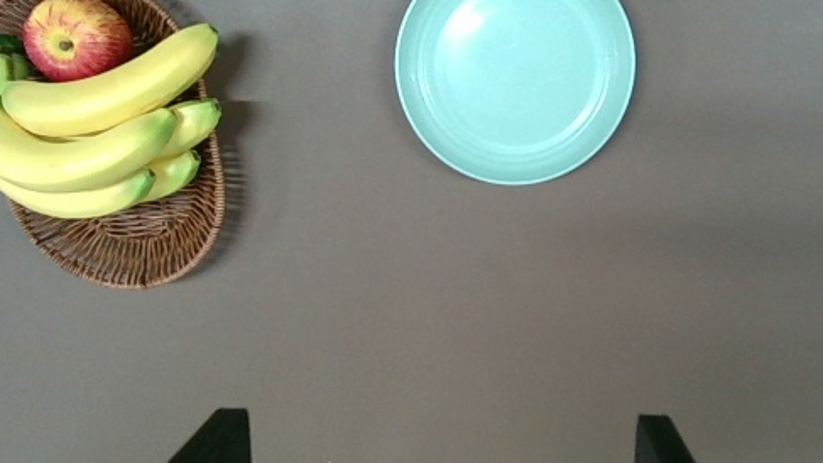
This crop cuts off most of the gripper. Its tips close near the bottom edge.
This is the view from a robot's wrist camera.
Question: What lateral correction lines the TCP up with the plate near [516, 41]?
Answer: right: 3.6 cm

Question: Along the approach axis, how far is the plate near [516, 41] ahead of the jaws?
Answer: ~40.9 cm

